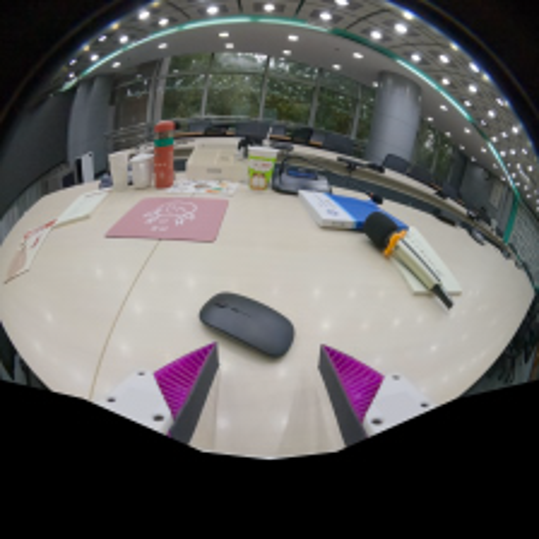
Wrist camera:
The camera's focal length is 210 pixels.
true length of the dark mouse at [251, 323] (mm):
105
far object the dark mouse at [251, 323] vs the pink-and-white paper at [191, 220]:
pink-and-white paper
